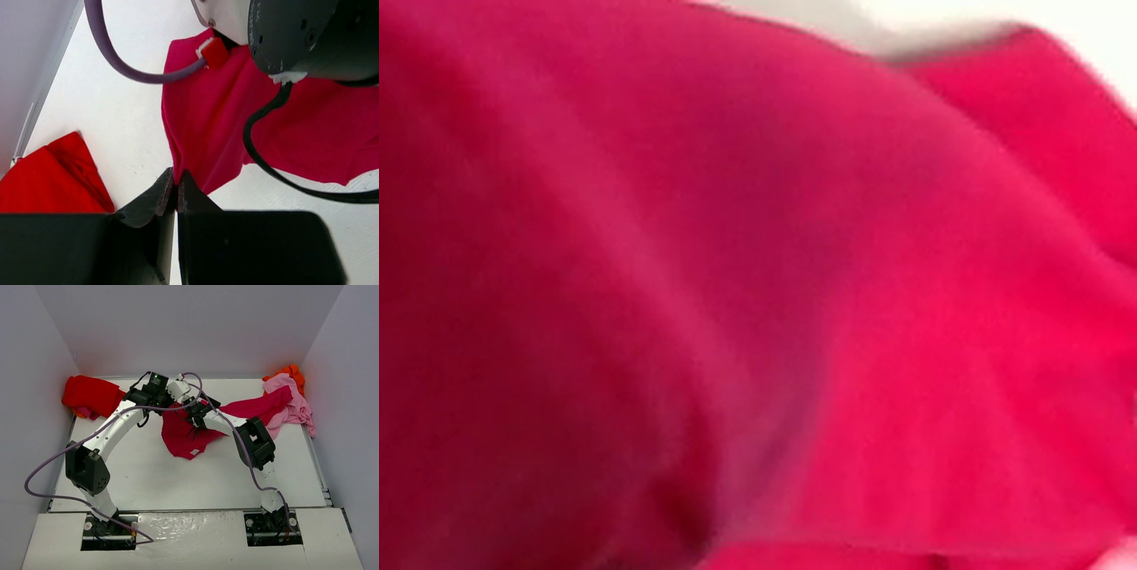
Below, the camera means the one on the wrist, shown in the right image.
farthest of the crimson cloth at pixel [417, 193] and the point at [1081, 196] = point at [1081, 196]
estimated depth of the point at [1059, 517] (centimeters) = 32.1
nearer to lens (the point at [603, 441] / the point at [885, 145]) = point at [603, 441]
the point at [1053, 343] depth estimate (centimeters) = 30.1
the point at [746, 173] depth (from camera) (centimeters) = 18.3
